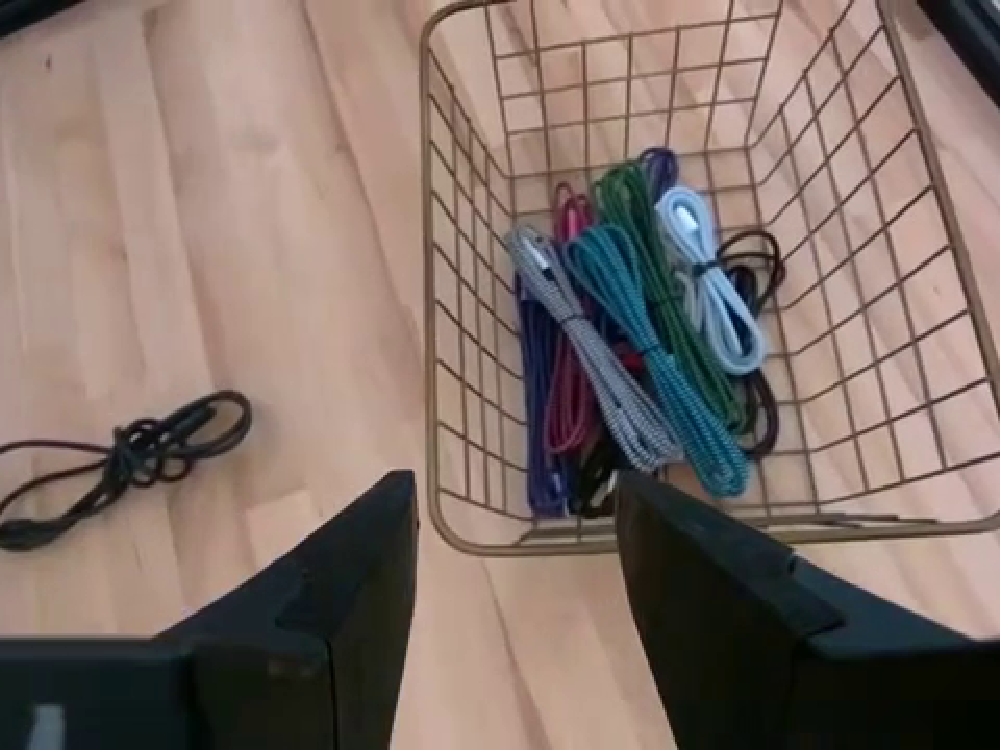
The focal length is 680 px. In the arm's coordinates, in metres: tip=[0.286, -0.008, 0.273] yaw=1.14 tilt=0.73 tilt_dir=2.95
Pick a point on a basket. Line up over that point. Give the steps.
Basket: at (761, 84)
Going straight down, the gripper lands at: (584, 588)
Gap right in the image ≈ 0.130 m
Gap up in the image ≈ 0.308 m
Image right, in the arm's axes = (cos(yaw), sin(yaw)) = (cos(1.14), sin(1.14)) = (0.418, 0.909)
Image up, in the arm's axes = (-sin(yaw), cos(yaw)) = (-0.909, 0.418)
Move = gap right × image right + gap up × image up = 0.130 × (0.418, 0.909) + 0.308 × (-0.909, 0.418) = (-0.226, 0.247) m
Target = tip + move = (0.286, -0.008) + (-0.226, 0.247) = (0.060, 0.239) m
Distance to move = √((-0.226)² + 0.247²) = 0.335 m
Lined up before the move (within 0.02 m)? 0.335 ≥ 0.02, so no
